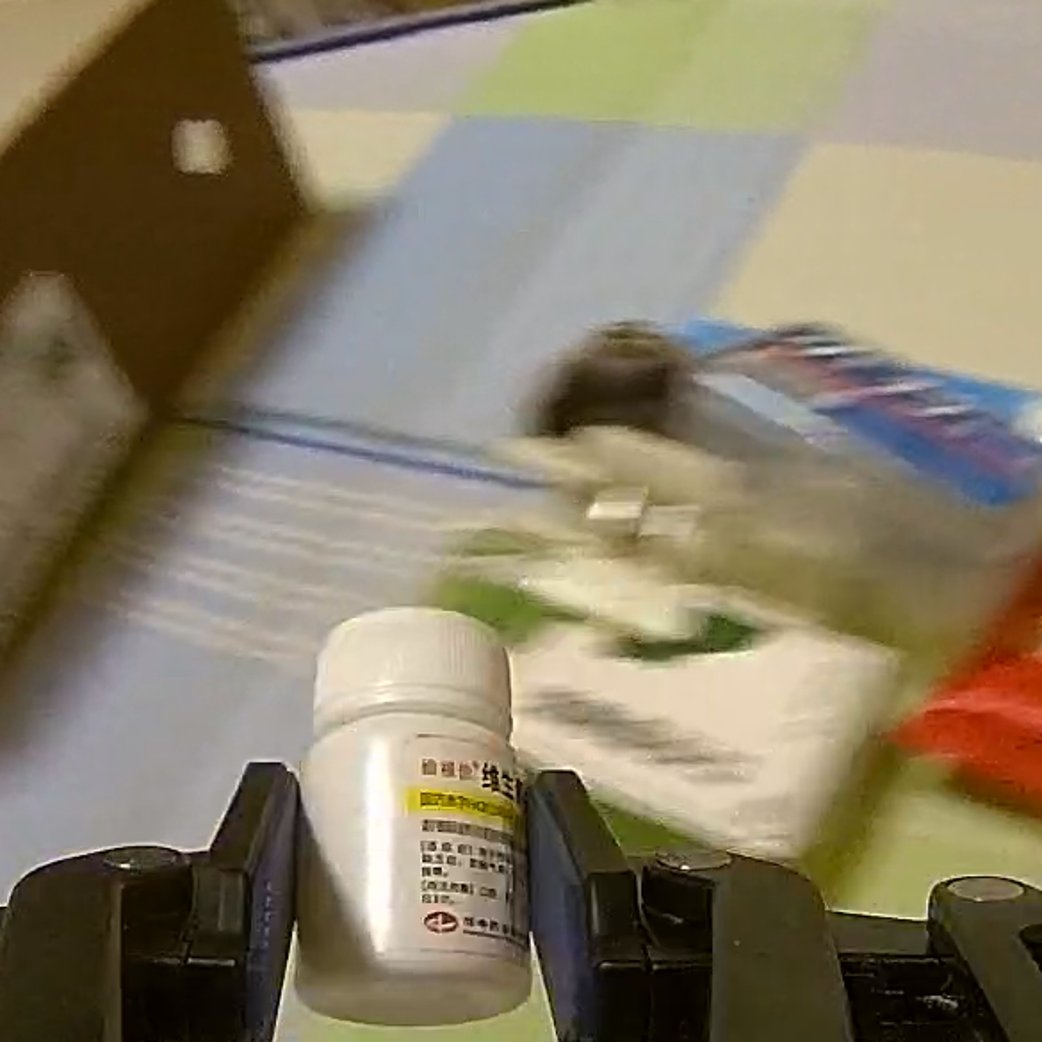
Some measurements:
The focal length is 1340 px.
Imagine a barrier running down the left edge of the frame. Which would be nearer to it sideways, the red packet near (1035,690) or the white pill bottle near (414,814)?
the white pill bottle
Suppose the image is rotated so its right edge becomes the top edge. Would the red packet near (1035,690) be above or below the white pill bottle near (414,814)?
above
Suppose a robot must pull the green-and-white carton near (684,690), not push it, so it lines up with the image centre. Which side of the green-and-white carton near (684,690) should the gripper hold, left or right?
left
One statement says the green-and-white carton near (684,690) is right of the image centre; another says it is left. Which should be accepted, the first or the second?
the first
